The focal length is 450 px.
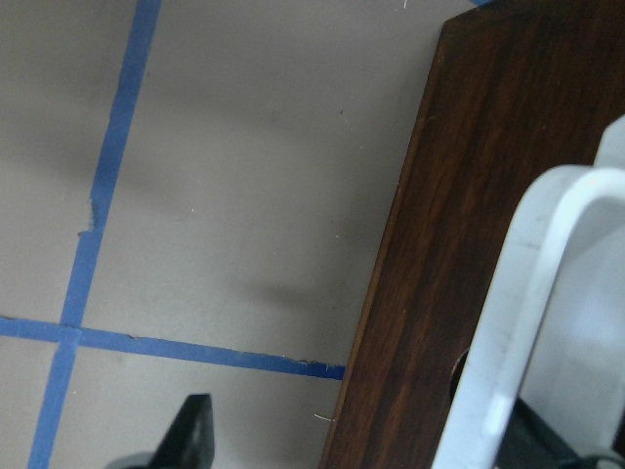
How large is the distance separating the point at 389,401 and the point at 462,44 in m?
0.192

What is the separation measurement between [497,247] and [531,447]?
0.273 ft

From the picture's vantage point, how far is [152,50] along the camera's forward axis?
217 millimetres

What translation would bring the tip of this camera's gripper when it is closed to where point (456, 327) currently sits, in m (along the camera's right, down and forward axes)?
(0.049, -0.018, 0.037)

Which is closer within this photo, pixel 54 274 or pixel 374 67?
pixel 54 274

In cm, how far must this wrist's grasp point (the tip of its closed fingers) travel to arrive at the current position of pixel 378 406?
9.2

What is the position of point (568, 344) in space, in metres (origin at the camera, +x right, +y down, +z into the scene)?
(0.069, 0.031, 0.124)

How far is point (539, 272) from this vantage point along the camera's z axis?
104 mm

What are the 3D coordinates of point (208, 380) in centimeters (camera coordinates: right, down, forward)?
(-6.3, 8.6, 26.0)

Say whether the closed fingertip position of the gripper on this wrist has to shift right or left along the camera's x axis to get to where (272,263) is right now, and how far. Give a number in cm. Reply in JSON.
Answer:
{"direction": "left", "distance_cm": 3.7}

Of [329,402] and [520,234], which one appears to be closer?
[520,234]

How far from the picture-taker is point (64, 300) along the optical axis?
226 millimetres

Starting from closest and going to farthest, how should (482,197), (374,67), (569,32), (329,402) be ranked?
(569,32) < (482,197) < (374,67) < (329,402)

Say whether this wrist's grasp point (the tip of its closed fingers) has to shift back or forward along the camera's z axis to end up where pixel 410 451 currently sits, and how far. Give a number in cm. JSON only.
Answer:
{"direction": "forward", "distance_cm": 5.0}

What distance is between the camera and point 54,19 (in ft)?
0.661

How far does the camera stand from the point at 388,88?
261 mm

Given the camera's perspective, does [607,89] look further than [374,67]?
No

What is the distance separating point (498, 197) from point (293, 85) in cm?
12.3

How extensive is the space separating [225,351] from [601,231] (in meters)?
0.201

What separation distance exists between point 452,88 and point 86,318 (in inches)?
8.87

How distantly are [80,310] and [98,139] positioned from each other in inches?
3.41

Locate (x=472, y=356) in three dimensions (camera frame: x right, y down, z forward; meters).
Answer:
(0.040, 0.032, 0.116)

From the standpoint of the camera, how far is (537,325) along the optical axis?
0.349 feet

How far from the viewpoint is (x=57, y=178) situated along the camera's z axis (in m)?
0.214

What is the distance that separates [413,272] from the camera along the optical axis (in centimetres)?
23.6

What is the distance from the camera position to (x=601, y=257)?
0.121 meters

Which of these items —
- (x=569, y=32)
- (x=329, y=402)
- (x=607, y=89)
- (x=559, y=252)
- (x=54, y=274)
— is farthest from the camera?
(x=329, y=402)
